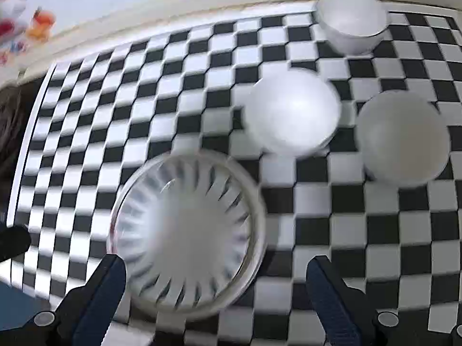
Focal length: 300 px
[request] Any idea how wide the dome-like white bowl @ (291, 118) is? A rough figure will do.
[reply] Roughly 12 cm
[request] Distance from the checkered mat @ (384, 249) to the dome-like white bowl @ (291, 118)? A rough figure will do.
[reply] Roughly 20 cm
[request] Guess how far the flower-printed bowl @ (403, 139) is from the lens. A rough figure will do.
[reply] Roughly 29 cm
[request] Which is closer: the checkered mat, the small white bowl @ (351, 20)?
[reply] The checkered mat
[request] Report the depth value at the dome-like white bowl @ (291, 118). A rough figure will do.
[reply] Roughly 37 cm
